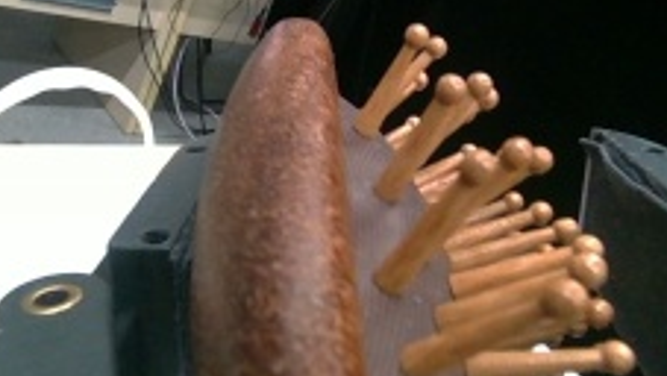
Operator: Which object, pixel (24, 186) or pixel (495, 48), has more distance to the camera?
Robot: Pixel (495, 48)
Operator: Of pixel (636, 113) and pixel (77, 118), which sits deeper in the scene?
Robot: Pixel (77, 118)
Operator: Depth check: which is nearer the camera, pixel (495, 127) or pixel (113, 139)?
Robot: Pixel (495, 127)
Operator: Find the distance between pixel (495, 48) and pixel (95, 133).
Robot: 3.5 feet
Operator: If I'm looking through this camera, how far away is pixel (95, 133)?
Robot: 5.6 feet
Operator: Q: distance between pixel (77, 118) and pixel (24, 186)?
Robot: 4.5 feet
